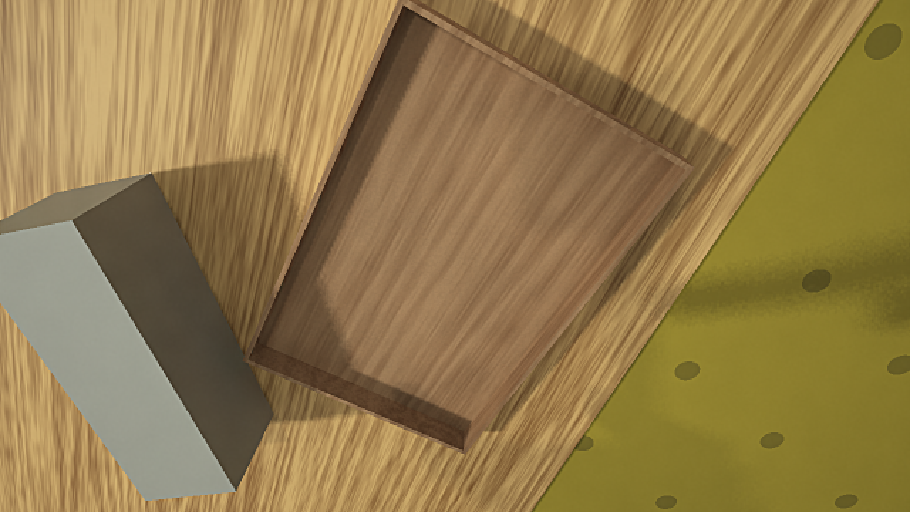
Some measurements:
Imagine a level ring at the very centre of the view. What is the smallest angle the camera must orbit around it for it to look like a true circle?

29°

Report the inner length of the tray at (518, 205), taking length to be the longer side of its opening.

13.3 cm

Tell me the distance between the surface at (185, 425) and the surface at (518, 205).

13.1 cm

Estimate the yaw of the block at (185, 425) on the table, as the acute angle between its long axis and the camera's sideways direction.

78°

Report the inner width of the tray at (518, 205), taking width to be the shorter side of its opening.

9.0 cm

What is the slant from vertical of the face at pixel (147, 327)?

1°

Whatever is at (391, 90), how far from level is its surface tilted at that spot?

0°

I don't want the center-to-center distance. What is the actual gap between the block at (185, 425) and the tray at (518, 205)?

0.7 cm

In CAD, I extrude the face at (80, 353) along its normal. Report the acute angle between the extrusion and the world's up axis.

0°

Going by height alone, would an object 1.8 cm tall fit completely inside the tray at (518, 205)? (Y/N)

N

